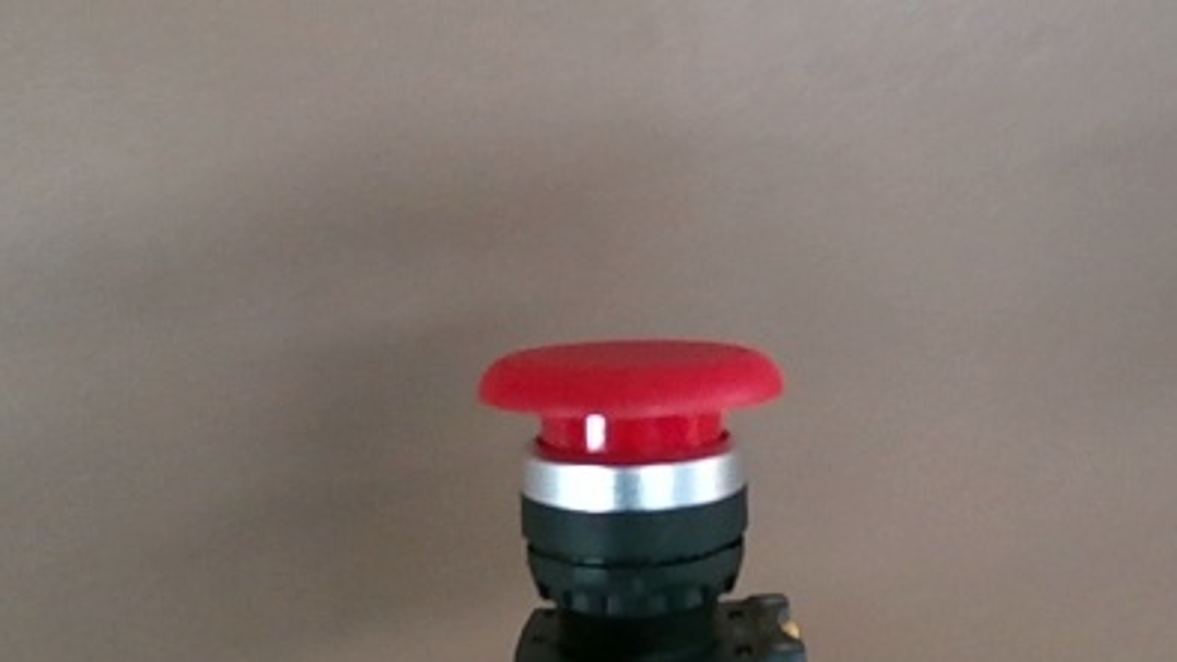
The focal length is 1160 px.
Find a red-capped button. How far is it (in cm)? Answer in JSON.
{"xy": [636, 401], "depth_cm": 14.0}
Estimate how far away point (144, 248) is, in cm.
32.2
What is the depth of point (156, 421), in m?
0.333
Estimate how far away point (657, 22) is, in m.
0.314
